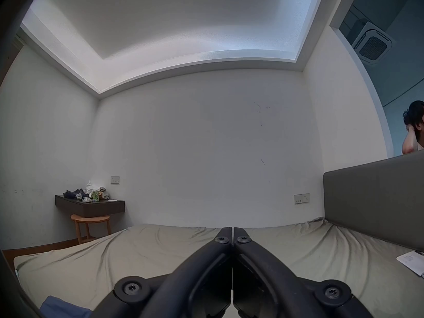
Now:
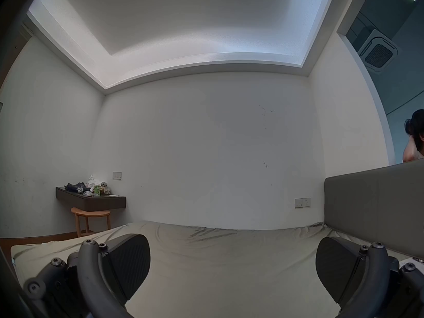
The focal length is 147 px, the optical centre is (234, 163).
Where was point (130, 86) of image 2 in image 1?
[124, 89]
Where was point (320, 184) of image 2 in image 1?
[318, 179]
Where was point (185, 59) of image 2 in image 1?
[178, 60]
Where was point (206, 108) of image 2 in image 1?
[201, 107]
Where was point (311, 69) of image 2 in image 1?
[305, 63]
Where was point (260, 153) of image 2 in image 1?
[258, 151]
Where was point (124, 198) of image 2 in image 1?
[122, 202]
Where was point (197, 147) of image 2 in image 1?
[194, 147]
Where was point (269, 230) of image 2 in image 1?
[270, 227]
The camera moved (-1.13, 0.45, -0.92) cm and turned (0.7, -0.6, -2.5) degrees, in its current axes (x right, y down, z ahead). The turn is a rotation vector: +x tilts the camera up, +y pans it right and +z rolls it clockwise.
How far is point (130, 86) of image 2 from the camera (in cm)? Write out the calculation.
In image 1: (124, 89)
Lens distortion: too large to triangulate
Depth ≈ 171.6 cm
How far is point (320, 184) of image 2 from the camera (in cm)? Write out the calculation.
In image 1: (318, 179)
Lens distortion: too large to triangulate
Depth ≈ 139.2 cm
